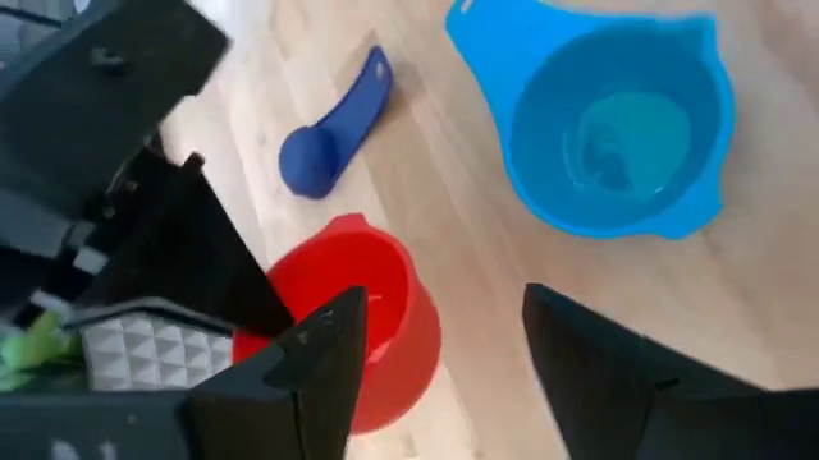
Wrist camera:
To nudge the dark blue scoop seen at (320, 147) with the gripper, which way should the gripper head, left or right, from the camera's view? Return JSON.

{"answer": "left"}

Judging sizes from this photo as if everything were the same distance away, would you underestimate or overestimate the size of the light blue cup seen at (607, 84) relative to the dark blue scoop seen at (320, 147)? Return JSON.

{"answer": "overestimate"}

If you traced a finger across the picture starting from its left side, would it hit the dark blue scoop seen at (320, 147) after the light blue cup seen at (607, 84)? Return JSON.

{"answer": "no"}

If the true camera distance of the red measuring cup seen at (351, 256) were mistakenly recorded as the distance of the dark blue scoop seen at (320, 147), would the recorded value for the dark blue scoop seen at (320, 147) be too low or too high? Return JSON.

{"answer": "too low"}

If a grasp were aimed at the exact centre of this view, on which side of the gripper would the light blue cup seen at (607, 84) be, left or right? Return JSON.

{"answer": "right"}

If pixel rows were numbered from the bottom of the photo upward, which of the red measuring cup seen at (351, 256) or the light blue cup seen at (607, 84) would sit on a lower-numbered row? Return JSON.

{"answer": "the red measuring cup"}

